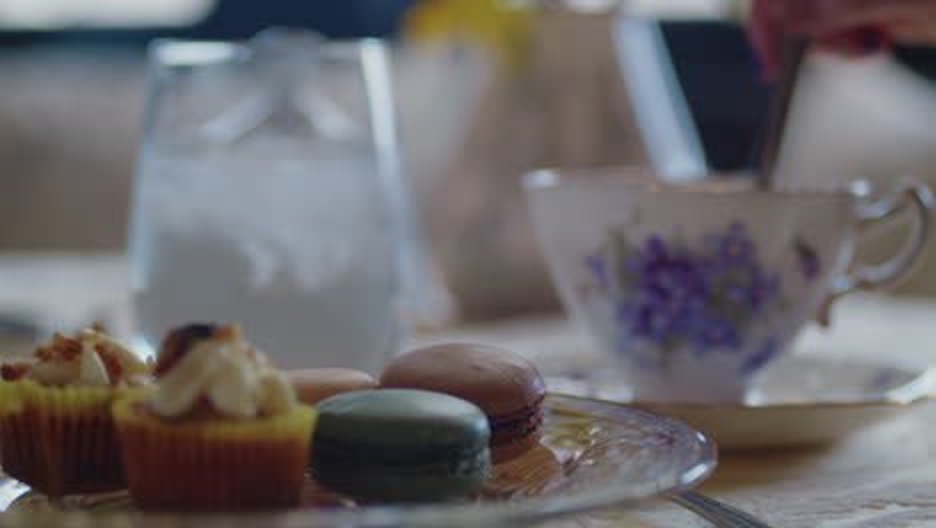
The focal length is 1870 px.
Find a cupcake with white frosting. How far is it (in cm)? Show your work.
Position in the image: (215, 429)
Opposite edges: (155, 391), (303, 483)
Apparent span = √((303 - 155)² + (483 - 391)²) = 174 px
Real span ≈ 3.9 cm
Depth = focal length · real span / apparent span = 1870 · 3.9 / 174 = 41.9 cm
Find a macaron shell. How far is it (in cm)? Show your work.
Position in the image: (401, 445)
Opposite edges: (315, 443), (489, 451)
Apparent span = √((489 - 315)² + (451 - 443)²) = 174 px
Real span ≈ 4.0 cm
Depth = focal length · real span / apparent span = 1870 · 4.0 / 174 = 43.0 cm
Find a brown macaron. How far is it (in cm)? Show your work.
Position in the image: (481, 389)
Opposite edges: (407, 353), (541, 419)
Apparent span = √((541 - 407)² + (419 - 353)²) = 149 px
Real span ≈ 3.8 cm
Depth = focal length · real span / apparent span = 1870 · 3.8 / 149 = 47.7 cm
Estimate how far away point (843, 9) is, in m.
0.590
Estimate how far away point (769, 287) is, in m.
0.599
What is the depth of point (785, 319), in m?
0.605
